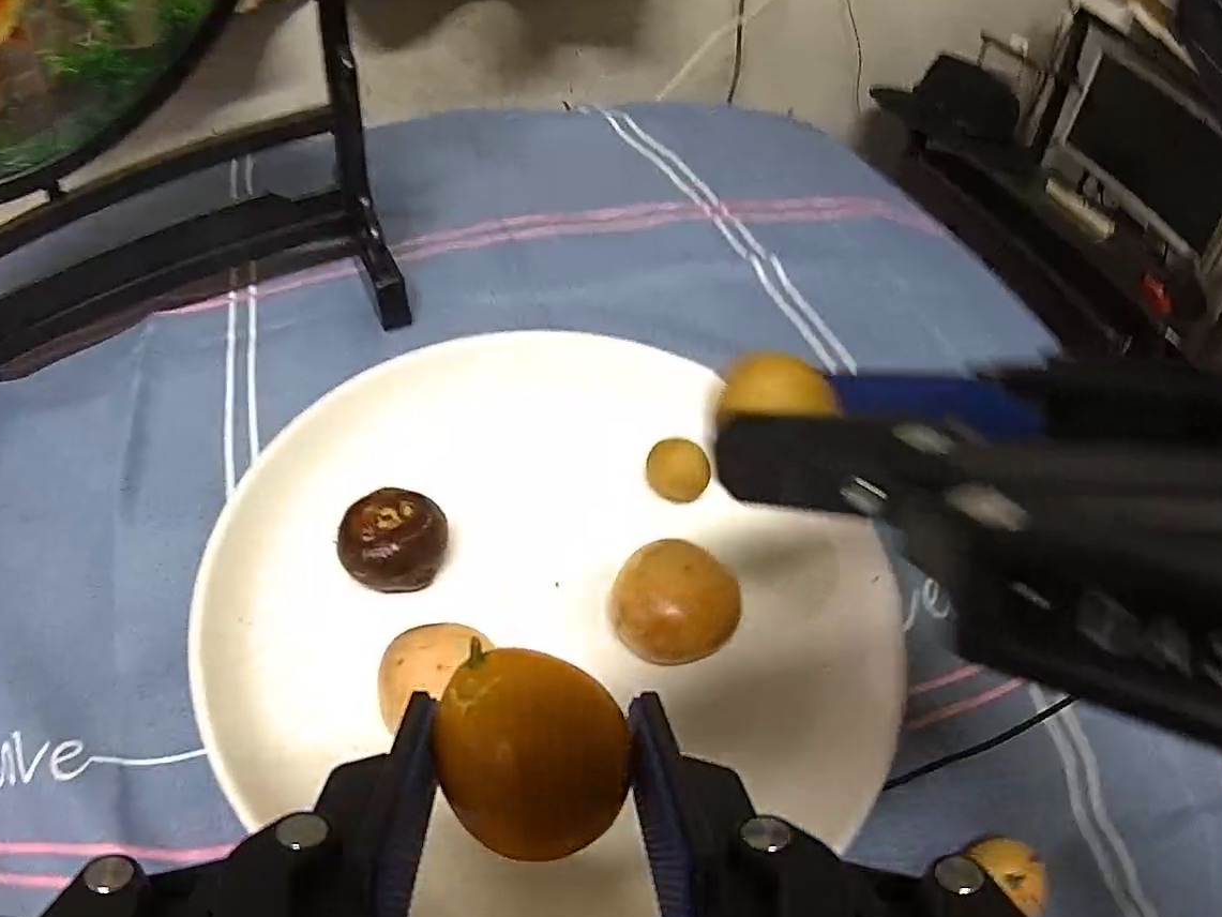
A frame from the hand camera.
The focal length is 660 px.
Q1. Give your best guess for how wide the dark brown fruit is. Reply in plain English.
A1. Approximately 4.1 cm.

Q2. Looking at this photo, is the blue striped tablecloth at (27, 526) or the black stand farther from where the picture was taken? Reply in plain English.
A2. The black stand is farther.

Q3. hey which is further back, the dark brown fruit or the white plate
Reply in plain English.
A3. The farther one is the white plate.

